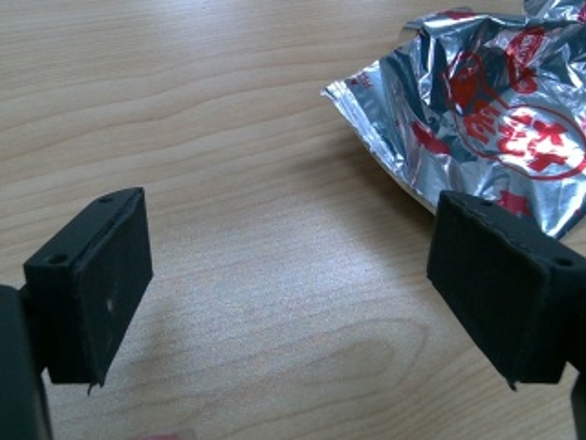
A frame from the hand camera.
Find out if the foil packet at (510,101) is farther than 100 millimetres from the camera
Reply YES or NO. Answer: YES
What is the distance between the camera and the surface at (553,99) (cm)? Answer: 18.0
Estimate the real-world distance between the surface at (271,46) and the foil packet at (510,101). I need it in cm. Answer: 11.0
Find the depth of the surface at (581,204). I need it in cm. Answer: 15.3
